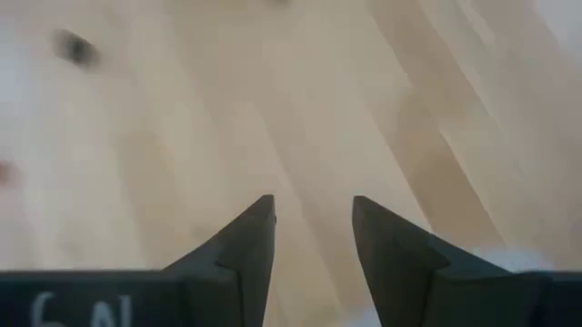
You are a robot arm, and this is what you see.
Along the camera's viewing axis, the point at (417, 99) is 26 cm out.
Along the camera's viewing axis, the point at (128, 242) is 25 cm out.
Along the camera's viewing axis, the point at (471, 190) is 24 cm out.
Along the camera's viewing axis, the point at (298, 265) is 24 cm out.
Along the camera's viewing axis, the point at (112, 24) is 30 cm out.
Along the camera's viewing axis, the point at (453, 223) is 24 cm out.
